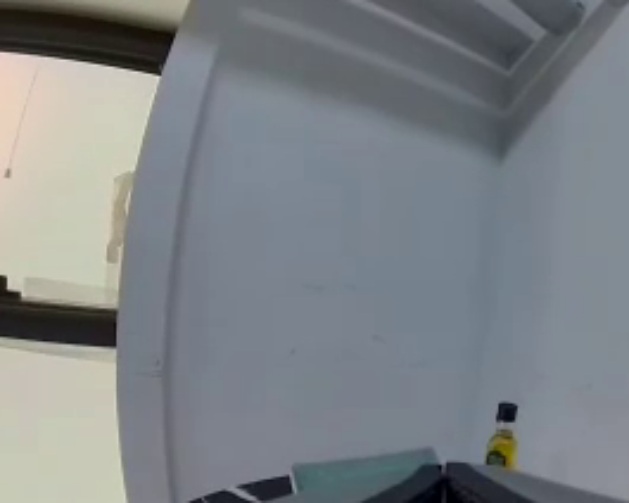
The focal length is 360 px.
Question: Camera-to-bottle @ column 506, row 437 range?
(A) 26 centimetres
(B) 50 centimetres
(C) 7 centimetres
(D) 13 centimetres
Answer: (B) 50 centimetres

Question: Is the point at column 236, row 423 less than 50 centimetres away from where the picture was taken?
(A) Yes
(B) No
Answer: (B) No

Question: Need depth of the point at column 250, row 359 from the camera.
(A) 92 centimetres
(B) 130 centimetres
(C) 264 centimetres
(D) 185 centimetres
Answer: (A) 92 centimetres

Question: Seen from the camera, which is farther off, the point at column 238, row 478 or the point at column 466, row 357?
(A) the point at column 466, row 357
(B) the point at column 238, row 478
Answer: (A) the point at column 466, row 357

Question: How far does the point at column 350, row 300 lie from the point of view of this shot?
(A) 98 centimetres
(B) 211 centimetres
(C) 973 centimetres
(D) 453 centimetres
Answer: (A) 98 centimetres

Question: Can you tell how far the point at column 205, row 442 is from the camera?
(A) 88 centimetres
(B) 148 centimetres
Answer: (A) 88 centimetres

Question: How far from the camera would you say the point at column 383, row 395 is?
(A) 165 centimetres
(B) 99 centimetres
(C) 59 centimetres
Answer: (B) 99 centimetres

